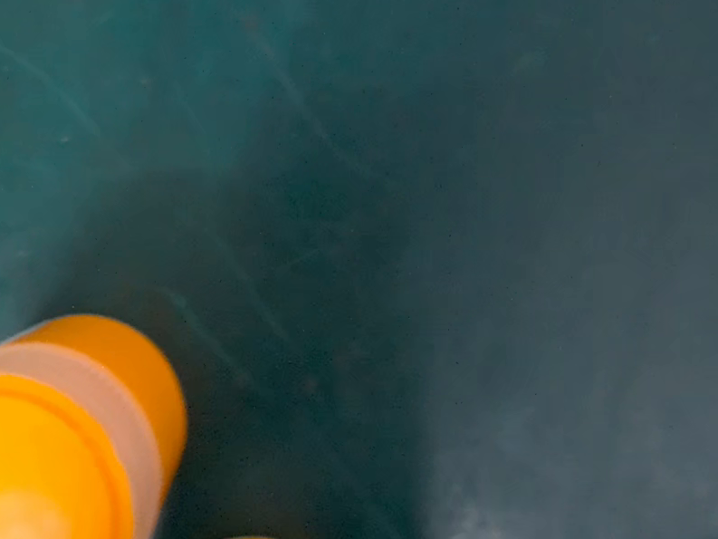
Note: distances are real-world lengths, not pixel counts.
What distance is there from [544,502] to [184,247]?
2.82 inches

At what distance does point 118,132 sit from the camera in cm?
9.5

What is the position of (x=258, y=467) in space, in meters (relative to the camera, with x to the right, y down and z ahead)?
(-0.018, 0.031, 0.102)

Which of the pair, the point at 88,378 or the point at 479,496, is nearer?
the point at 88,378

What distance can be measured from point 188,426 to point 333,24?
0.066m

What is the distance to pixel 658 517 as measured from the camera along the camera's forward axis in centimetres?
11.4

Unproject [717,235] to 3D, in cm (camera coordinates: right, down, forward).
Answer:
(5.5, -0.5, 11.2)

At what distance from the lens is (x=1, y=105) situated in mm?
91

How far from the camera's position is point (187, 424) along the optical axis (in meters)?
0.100

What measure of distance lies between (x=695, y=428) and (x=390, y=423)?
4.9 centimetres

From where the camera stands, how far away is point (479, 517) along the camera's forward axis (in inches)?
4.31

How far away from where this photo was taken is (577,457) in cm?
11.1

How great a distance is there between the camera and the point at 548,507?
0.365 ft

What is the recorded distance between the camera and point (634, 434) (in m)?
0.113

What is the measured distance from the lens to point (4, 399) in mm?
62

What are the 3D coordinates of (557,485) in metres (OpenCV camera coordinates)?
(0.031, 0.033, 0.111)

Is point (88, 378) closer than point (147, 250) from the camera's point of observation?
Yes

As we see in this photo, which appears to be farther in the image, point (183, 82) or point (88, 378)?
point (183, 82)

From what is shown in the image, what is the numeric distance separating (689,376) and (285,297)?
66 millimetres

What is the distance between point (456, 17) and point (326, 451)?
69mm
